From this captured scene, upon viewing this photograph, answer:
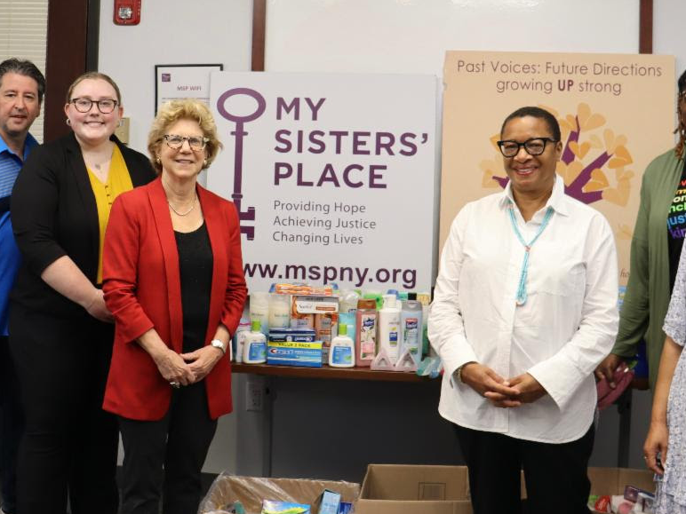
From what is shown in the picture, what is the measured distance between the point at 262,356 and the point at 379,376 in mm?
419

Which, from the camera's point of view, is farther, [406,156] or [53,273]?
[406,156]

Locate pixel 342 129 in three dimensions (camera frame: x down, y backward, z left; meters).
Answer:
(-0.51, -3.09, 0.00)

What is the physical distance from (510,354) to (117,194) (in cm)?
128

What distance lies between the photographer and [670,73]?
9.49 feet

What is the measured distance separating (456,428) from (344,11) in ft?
6.04

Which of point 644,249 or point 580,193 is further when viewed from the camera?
point 580,193

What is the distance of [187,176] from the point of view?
2.17 metres

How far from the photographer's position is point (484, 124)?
9.88ft

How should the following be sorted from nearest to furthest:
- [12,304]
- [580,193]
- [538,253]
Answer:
[538,253] → [12,304] → [580,193]

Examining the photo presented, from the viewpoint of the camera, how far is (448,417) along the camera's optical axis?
2.05 m

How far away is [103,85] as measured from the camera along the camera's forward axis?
93.7 inches

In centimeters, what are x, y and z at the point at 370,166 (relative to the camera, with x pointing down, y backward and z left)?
(-36, -308, -11)

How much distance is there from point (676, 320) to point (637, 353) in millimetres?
724

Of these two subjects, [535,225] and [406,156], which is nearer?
[535,225]

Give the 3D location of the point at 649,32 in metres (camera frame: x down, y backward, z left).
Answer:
(-0.88, -2.97, -1.20)

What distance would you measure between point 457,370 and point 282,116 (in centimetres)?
152

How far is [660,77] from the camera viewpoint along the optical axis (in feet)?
9.51

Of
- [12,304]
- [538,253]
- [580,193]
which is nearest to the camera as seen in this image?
[538,253]

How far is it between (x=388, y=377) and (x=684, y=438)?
1084 millimetres

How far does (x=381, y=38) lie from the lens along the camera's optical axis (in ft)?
10.3

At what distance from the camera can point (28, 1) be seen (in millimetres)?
3377

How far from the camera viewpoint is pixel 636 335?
2286 millimetres
